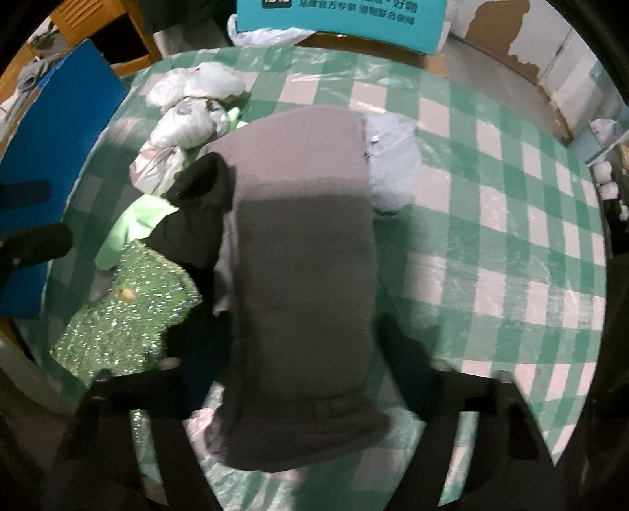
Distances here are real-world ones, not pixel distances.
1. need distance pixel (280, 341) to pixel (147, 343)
Around 6.1 centimetres, point to point.
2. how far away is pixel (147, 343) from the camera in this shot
About 8.5 centimetres.
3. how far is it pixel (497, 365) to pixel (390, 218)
Roughly 14.3 centimetres in a straight line.
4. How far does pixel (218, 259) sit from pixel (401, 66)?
My estimate is 22.3 centimetres.
